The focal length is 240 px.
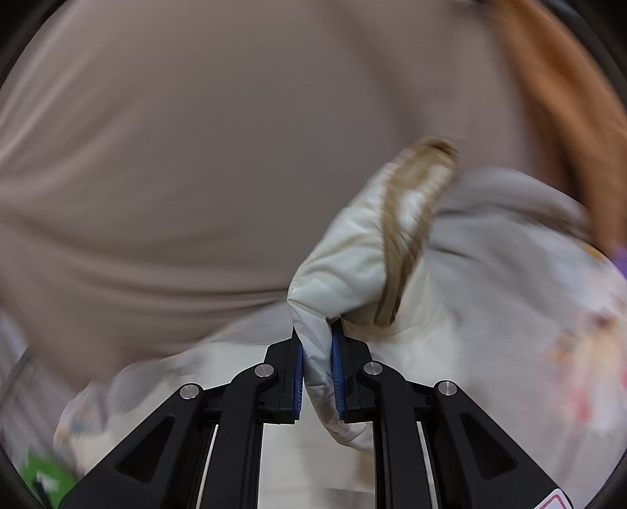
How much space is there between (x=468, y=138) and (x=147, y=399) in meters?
0.893

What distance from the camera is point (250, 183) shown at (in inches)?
13.71

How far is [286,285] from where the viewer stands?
494 millimetres

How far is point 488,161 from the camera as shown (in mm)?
283

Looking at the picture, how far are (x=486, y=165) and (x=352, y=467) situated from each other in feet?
1.477

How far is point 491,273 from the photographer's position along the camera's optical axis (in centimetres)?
26.5

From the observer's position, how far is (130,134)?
24.3 cm

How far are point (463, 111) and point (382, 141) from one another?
0.501 feet

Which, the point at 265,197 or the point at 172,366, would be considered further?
the point at 172,366

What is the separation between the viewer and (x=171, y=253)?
0.376 m

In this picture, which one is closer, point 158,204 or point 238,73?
point 238,73

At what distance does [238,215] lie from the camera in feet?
1.227

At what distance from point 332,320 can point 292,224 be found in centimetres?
32.9

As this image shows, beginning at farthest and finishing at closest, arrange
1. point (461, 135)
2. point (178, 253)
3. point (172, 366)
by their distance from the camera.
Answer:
point (172, 366), point (178, 253), point (461, 135)

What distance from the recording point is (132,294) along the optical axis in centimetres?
39.5

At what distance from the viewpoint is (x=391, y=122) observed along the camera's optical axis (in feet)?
1.089

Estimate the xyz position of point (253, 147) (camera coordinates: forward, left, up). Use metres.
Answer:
(0.317, 0.091, 0.168)

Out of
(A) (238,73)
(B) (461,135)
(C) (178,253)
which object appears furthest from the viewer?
(C) (178,253)

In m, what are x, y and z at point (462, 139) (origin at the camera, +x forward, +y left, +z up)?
(0.290, -0.228, 0.192)

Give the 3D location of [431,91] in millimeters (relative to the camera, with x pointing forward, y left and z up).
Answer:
(272, -178, 263)

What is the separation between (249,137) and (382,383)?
1.129ft

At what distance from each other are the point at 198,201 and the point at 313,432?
0.376 metres

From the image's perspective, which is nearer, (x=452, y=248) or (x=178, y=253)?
(x=452, y=248)
